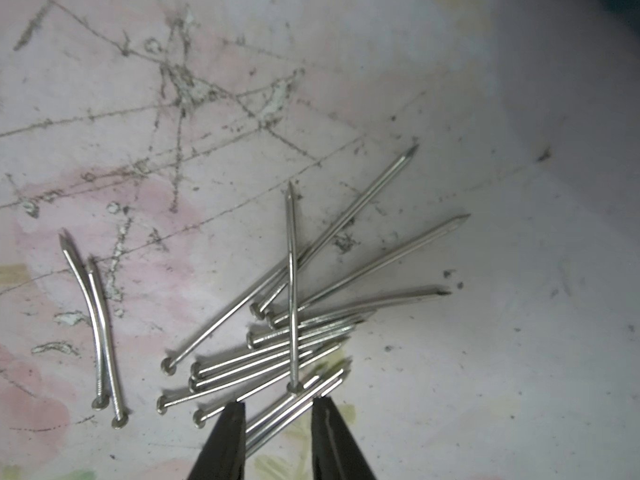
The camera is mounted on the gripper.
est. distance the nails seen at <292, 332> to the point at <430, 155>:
3 in
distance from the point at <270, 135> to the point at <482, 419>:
5 in
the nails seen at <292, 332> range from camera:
5 in
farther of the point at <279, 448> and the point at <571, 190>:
the point at <279, 448>
